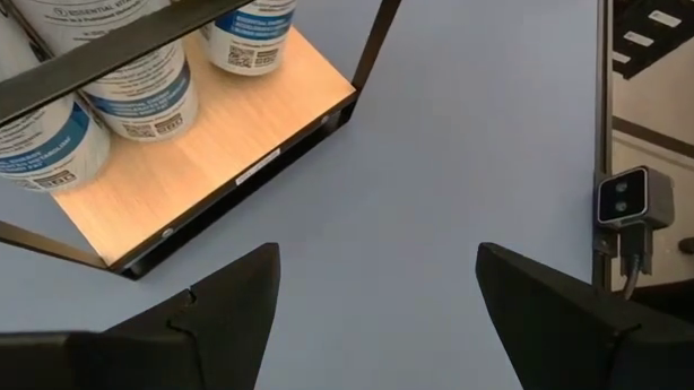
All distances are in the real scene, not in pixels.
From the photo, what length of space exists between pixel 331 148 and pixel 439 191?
0.10 meters

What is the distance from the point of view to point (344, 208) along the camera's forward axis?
11.58 inches

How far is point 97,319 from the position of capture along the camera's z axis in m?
0.23

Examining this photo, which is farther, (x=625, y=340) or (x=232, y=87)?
(x=232, y=87)

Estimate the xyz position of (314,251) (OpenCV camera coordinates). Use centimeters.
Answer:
(-2.4, 4.3, 27.8)

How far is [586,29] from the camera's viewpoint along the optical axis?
0.42 m

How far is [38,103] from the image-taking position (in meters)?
0.09

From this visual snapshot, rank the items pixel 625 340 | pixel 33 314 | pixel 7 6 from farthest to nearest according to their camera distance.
pixel 33 314 > pixel 7 6 > pixel 625 340

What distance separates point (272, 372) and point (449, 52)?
0.33 meters

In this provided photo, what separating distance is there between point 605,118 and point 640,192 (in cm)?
11.4

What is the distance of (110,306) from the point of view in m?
0.23

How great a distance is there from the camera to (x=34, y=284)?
0.23 metres

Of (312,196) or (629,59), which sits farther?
(629,59)

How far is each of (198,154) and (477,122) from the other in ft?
0.83

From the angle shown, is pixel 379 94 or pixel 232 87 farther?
pixel 379 94

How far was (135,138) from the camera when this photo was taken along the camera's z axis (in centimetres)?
22.4

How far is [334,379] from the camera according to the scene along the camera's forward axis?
0.25 metres

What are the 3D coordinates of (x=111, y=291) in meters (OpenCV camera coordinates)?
(-0.154, 0.063, 0.237)

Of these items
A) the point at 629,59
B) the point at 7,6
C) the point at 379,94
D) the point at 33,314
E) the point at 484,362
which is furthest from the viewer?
the point at 629,59

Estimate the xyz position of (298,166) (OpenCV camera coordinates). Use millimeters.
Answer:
(-39, -23, 296)

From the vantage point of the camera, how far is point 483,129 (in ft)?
1.15

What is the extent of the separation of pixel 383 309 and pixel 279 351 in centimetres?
8.1

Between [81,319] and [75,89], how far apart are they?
0.20 metres
